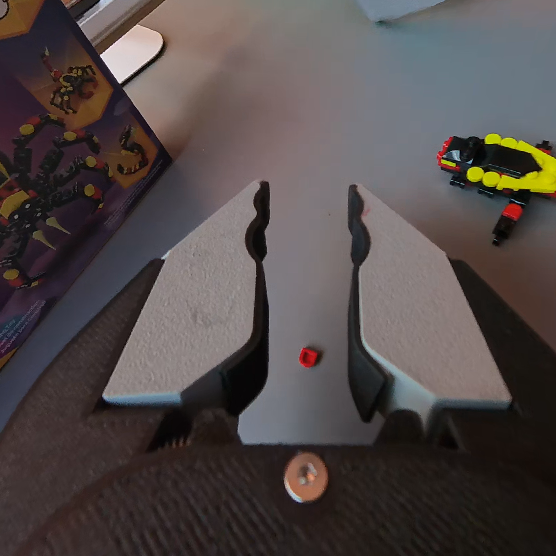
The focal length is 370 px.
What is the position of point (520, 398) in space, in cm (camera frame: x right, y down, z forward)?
(4.2, 2.0, 6.4)

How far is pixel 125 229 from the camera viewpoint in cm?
24.0

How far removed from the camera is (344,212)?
208mm

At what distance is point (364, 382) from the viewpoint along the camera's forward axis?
3.06 inches

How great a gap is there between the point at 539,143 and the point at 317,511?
222 mm

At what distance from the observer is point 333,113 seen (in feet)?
0.784

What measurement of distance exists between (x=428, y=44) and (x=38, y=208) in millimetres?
277

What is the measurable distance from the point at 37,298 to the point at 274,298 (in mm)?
129

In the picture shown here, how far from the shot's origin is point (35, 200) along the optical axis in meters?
0.190

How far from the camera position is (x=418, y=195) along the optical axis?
20.1cm

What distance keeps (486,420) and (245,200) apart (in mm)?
86

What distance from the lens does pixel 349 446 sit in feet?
0.187

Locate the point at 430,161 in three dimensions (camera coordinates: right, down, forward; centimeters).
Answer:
(9.3, -7.1, 20.7)

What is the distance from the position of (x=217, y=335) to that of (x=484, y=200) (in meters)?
0.177

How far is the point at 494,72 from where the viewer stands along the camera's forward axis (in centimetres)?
22.1

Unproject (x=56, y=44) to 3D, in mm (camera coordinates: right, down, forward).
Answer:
(-100, -107, 162)

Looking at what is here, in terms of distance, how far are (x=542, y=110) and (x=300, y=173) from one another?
156 millimetres

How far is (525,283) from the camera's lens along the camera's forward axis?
170mm
